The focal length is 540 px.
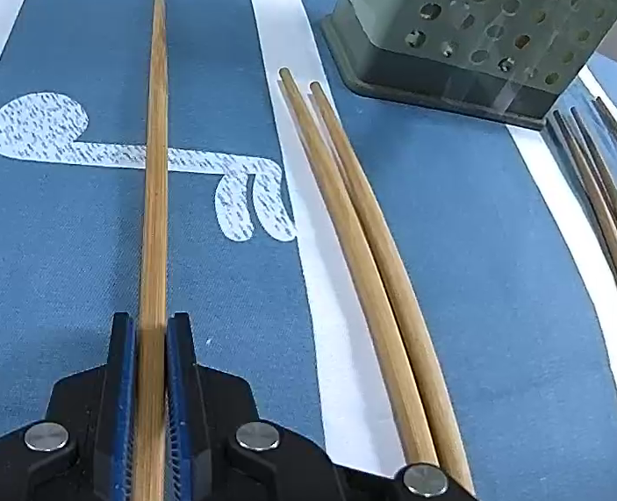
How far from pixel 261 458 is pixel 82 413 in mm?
31

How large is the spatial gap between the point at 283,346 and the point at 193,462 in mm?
69

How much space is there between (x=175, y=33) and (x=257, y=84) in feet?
0.136

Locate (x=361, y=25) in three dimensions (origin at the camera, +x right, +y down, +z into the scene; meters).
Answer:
(0.026, -0.093, 0.216)

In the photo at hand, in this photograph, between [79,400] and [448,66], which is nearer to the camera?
[79,400]

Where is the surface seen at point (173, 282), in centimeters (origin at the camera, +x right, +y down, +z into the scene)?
(-3.5, 0.9, 14.0)

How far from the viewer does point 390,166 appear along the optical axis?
8.00 inches

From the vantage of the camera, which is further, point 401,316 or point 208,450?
point 401,316

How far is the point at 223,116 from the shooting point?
0.608 feet

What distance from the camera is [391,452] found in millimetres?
138

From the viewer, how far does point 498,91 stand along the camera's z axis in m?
0.244

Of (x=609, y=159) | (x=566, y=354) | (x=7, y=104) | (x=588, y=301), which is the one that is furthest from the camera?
(x=609, y=159)

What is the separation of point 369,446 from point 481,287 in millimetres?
75

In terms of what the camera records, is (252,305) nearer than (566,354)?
Yes

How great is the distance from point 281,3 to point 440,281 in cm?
15.8

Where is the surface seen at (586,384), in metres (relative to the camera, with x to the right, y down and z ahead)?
(0.108, 0.051, 0.181)

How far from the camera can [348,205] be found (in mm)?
177

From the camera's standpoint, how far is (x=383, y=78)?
22.3 cm

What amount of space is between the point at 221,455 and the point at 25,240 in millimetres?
86

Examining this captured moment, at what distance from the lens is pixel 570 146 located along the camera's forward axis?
273 millimetres

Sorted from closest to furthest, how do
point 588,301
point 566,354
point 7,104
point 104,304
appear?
point 104,304
point 7,104
point 566,354
point 588,301

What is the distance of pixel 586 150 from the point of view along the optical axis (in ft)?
0.926

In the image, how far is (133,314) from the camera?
0.131m
